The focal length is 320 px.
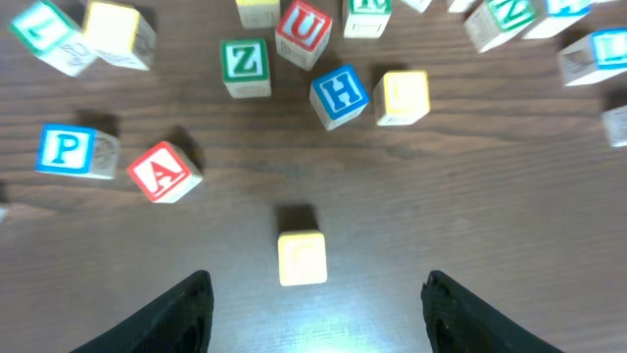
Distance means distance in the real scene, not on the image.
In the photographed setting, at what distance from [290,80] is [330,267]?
0.142 m

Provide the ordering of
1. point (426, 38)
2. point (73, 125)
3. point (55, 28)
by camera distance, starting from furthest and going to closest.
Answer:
point (426, 38) > point (73, 125) > point (55, 28)

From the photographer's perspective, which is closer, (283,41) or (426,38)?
(283,41)

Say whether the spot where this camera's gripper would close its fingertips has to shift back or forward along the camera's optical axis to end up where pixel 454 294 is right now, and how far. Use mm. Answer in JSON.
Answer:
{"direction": "back", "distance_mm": 21}

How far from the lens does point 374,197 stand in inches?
9.42

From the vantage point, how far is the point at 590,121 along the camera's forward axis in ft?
0.850

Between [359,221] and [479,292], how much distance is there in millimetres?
107

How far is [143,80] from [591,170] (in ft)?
1.172

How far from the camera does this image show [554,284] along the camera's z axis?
0.244 metres

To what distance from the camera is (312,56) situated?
220 millimetres

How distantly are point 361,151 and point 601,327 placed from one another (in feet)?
0.753

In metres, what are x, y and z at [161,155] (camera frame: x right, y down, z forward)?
(-0.097, -0.013, 0.200)

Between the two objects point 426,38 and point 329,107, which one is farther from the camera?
point 426,38

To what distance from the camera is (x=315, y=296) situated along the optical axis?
9.03 inches

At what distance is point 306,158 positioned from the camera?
0.238 metres

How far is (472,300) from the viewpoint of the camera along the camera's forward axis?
0.071 meters

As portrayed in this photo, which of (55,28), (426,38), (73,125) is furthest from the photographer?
(426,38)

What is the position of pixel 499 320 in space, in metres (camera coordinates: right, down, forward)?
(0.036, 0.028, 0.062)

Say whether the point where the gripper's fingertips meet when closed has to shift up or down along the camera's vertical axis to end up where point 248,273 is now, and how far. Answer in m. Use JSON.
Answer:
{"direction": "down", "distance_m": 0.035}

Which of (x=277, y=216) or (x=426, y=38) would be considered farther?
(x=426, y=38)

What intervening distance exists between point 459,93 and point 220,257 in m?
0.222

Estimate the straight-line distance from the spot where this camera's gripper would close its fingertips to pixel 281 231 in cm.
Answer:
13.9

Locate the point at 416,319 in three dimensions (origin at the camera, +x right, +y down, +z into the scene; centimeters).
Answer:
(7.5, 10.5, 23.4)

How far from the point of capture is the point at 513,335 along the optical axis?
57 mm

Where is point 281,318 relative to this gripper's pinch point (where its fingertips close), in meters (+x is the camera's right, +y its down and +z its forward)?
(-0.023, 0.067, 0.131)

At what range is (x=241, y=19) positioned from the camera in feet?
0.758

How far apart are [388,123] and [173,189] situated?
0.156 metres
